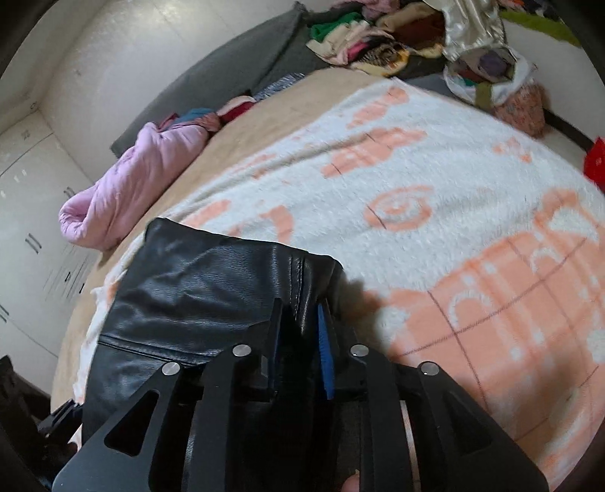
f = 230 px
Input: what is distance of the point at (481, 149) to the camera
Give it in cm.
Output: 17.8cm
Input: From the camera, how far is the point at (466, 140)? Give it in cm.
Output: 19.8cm
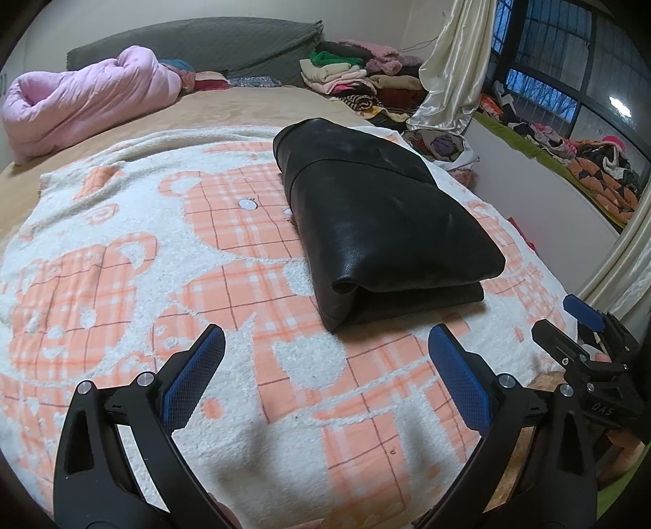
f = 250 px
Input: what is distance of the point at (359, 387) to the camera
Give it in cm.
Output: 18.0cm
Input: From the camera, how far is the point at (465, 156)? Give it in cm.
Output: 132.5cm
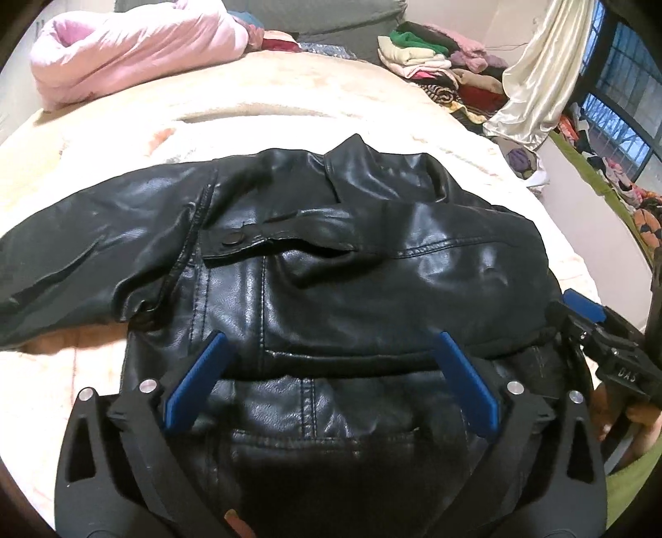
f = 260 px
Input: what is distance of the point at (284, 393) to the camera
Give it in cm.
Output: 13.1cm
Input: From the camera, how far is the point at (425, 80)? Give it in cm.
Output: 114.6cm
